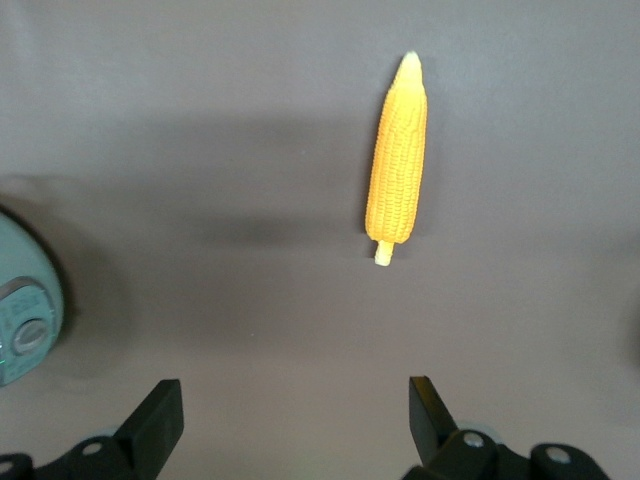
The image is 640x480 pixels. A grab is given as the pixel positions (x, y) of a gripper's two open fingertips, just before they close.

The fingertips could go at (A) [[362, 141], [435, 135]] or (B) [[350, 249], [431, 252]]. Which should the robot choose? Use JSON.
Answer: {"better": "A", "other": "off_balance"}

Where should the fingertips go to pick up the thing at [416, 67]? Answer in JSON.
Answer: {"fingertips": [[362, 162], [430, 167]]}

